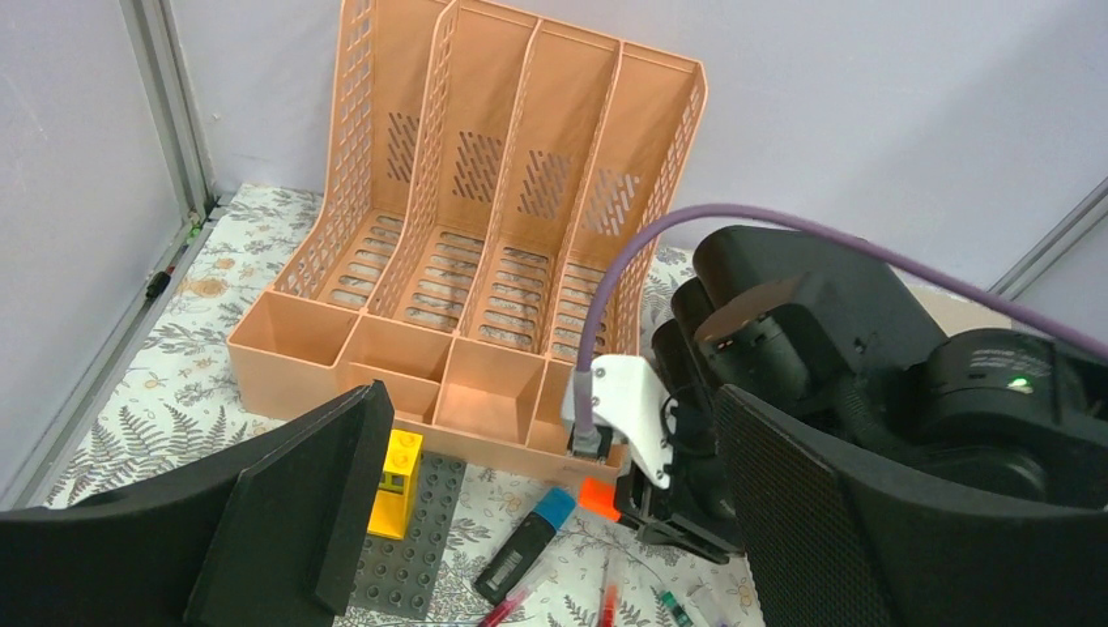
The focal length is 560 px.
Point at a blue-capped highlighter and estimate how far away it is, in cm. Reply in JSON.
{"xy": [524, 545], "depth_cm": 43.6}
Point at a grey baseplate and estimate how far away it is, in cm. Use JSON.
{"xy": [397, 564], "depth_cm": 41.4}
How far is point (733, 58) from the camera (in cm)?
61.4
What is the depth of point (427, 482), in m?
0.461
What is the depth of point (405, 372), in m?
0.498
